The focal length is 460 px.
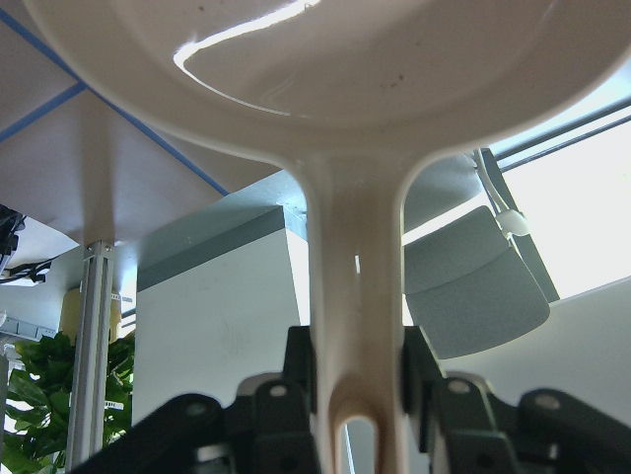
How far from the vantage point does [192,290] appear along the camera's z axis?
202.2 cm

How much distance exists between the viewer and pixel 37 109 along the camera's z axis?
18.91 inches

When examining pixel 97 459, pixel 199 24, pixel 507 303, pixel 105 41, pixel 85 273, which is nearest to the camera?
pixel 97 459

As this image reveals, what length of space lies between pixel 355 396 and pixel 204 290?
1934 millimetres

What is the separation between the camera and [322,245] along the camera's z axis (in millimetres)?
144

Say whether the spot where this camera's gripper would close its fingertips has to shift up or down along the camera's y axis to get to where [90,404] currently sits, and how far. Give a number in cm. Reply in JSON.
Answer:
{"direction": "down", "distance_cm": 19.1}

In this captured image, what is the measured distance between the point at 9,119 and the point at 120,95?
0.435 metres

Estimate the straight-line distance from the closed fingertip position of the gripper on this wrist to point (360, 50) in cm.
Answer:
12.2

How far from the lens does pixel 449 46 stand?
0.639 ft

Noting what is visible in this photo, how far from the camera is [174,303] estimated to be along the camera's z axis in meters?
2.041

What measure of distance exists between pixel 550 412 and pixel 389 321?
53 mm

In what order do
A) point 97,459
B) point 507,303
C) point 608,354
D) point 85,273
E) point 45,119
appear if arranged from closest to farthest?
point 97,459, point 45,119, point 85,273, point 507,303, point 608,354

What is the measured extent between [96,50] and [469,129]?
0.132 metres

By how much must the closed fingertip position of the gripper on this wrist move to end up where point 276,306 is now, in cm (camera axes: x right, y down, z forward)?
(-19.5, 23.9, 165.6)

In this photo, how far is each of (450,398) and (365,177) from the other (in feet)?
0.235

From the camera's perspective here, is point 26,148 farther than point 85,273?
No

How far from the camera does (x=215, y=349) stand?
6.105 feet

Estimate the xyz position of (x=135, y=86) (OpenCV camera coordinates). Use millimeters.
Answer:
(-66, -52, 161)

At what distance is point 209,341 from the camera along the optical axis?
1887 mm

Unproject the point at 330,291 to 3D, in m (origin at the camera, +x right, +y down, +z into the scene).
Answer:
(0.002, 0.017, 0.143)

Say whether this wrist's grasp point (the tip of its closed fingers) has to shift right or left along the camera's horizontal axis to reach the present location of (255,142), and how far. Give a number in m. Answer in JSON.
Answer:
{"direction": "left", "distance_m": 0.034}

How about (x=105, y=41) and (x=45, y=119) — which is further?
(x=45, y=119)

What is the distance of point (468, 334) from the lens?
1.532m

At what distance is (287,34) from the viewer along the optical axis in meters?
0.192

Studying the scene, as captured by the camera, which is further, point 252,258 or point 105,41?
point 252,258

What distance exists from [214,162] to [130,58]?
43.3cm

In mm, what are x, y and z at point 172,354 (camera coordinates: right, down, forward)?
(-639, 498, 1945)
